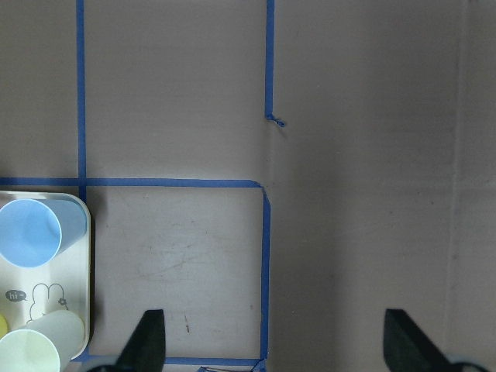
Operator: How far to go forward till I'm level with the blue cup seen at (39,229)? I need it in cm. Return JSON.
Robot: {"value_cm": 29.0}
